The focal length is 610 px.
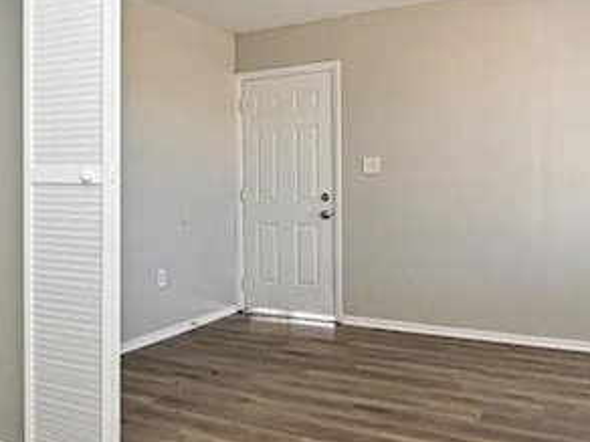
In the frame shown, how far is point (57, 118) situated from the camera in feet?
6.76

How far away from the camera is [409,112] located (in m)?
4.80

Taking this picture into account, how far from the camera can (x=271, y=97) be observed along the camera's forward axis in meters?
5.28

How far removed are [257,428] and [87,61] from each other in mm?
1833

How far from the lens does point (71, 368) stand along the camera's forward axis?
2.09 metres

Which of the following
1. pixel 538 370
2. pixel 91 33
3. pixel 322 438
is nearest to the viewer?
pixel 91 33

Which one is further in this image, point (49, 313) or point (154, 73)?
point (154, 73)

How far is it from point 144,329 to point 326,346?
1.30m

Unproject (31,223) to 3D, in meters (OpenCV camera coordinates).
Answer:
(-0.98, 0.01, 2.14)

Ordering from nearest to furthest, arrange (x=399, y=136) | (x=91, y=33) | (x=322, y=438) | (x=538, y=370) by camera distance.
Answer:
(x=91, y=33) → (x=322, y=438) → (x=538, y=370) → (x=399, y=136)

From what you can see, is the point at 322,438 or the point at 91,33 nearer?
the point at 91,33

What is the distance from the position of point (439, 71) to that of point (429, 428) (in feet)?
8.93

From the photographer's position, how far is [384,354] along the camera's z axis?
13.8 ft

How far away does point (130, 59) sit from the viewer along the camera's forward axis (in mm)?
4131

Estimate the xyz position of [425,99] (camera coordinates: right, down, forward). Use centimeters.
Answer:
(95, -92, 474)

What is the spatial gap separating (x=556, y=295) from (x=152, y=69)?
3.24m

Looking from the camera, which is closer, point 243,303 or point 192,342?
point 192,342

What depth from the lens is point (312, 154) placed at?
5.15 m

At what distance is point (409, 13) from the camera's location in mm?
4751

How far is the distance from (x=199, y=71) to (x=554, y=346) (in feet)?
10.8

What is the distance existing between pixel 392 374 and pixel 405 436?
93 centimetres

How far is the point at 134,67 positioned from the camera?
4.19 meters

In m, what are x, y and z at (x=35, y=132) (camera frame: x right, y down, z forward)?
(-0.95, -0.33, 2.11)
